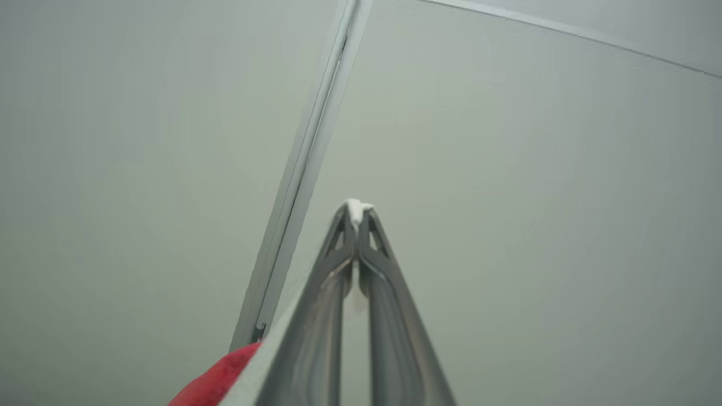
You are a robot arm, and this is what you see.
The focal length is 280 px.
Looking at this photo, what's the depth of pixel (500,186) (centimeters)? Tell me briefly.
About 52.5 cm.
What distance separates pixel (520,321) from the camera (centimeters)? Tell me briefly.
51.4 cm from the camera.
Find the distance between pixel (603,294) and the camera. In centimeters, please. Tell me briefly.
Approximately 50.4 cm.
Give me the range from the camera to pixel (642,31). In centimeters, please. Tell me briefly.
About 52.3 cm.
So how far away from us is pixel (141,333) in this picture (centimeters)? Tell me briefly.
55.7 cm from the camera.
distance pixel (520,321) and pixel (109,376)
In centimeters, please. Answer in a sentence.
The distance is about 84.4 cm.
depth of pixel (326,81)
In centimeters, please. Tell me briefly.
Estimated at 55.6 cm.
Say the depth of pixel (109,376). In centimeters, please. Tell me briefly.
54.8 cm from the camera.
